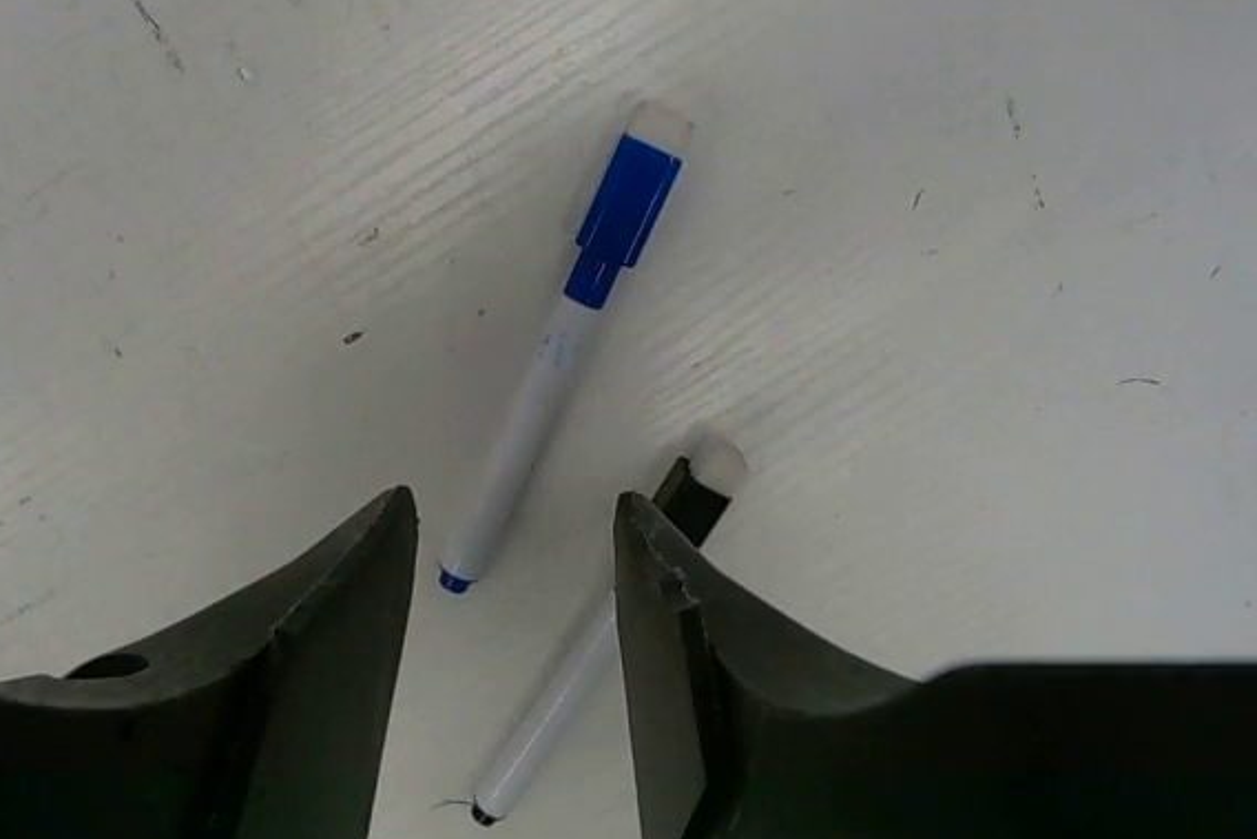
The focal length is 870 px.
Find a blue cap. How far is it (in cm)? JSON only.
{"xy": [640, 178], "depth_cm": 16.6}
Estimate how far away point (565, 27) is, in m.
0.169
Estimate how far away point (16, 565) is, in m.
0.201
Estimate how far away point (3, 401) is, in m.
0.190
